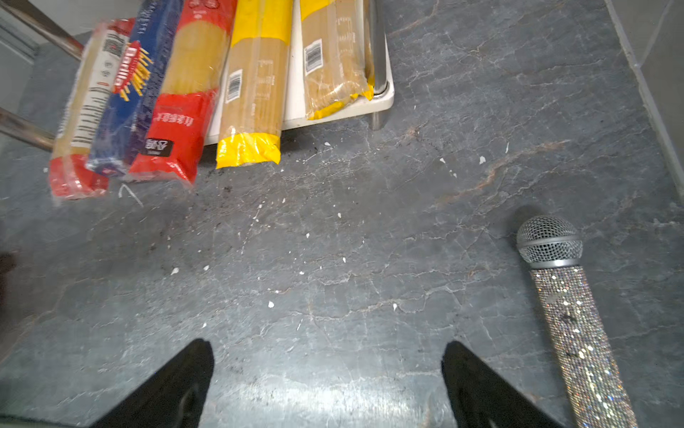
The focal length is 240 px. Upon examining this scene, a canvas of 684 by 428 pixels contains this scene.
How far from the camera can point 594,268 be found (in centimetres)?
25.7

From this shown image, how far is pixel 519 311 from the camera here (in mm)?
260

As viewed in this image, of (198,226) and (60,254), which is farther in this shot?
(60,254)

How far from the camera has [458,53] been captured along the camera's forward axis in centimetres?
35.1

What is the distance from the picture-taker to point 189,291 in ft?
1.112

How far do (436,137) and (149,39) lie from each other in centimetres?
42.3

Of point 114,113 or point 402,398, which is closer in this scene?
point 402,398

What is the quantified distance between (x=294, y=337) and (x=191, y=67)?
1.155ft

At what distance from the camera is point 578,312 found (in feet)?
0.712

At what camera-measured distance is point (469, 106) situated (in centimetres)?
32.9

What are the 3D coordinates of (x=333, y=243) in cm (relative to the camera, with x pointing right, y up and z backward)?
(0.7, -3.8, -31.8)

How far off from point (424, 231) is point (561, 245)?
125 millimetres

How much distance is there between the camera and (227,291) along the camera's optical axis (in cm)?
32.9

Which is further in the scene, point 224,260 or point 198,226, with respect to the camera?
point 198,226

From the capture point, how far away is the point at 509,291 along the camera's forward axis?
267 mm

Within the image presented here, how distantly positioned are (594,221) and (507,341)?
0.159m

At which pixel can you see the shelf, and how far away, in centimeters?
(292, 93), 31.6 centimeters

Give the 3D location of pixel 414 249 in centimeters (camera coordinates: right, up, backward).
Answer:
(10.7, -4.2, -29.7)
